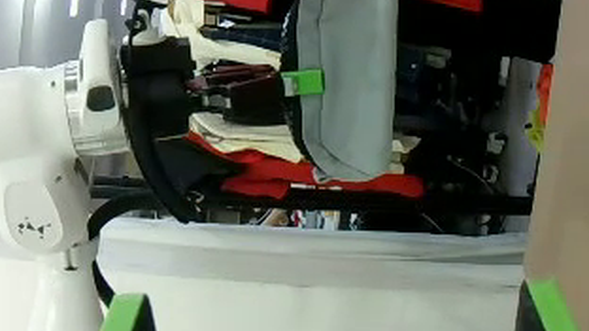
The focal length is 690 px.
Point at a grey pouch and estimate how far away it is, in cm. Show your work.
Pixel: (338, 33)
Edges: (284, 62), (395, 66)
Size in the image = √((395 - 284)² + (66 - 62)²) = 111 px
Real size ≈ 10.3 cm
Distance from the camera = focal length × real size / size in the image = 690 × 10.3 / 111 = 64.0 cm
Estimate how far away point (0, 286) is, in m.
1.732
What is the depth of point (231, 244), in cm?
217.5
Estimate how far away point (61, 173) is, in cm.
56.5
